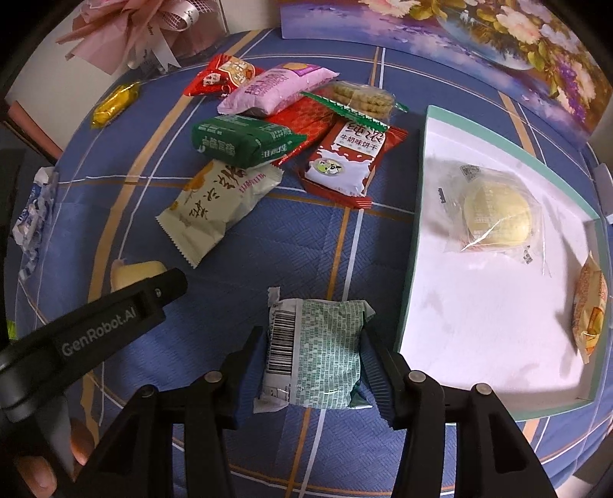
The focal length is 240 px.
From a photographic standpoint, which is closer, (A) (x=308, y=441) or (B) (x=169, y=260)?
(A) (x=308, y=441)

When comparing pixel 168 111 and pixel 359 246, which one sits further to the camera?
pixel 168 111

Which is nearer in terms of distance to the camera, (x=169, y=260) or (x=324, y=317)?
(x=324, y=317)

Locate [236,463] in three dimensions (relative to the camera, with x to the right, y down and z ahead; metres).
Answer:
(-0.054, 0.140, 0.121)

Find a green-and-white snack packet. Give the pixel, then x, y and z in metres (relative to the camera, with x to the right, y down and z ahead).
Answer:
[317,358], at (0.004, 0.044, 0.110)

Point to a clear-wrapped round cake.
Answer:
[496, 208]

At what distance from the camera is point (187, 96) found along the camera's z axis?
20.9 cm

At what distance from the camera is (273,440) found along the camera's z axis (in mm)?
126

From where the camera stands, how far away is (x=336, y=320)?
0.117 meters

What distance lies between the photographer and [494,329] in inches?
5.08

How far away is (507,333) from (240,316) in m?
0.196

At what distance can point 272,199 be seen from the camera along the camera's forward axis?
0.537 ft

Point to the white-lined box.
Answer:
(410, 276)

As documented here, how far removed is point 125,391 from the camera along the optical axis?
0.447 feet

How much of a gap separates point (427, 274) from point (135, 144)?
13.17 inches

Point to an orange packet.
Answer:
[590, 306]

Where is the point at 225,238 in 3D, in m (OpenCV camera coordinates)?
(-0.060, -0.023, 0.159)

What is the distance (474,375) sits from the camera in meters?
0.124

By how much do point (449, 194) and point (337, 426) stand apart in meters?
0.169

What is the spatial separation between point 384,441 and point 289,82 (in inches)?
11.11

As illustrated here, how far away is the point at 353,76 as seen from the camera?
0.195 meters
